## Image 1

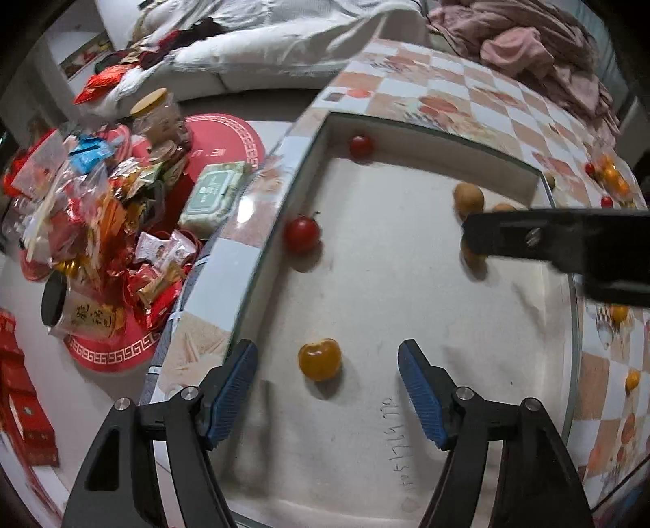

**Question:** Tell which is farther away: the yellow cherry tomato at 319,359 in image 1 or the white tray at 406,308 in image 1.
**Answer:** Looks like the white tray.

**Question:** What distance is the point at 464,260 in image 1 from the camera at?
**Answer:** It's 6.2 inches away.

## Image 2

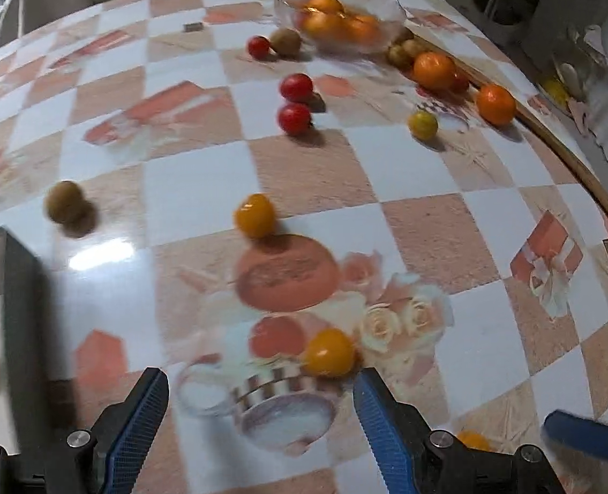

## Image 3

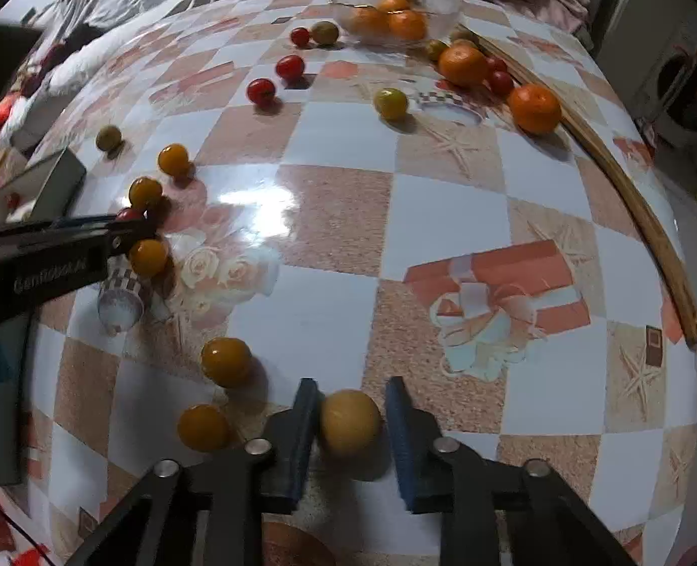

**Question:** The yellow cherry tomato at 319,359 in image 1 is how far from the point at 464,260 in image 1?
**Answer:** Roughly 4.7 inches in a straight line.

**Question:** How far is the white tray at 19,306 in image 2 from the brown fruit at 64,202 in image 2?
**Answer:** Somewhere around 2.5 inches.

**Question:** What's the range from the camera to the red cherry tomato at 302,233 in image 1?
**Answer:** It's roughly 6.0 inches from the lens.

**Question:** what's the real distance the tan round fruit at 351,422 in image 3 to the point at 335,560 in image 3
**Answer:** Close to 2.9 inches.

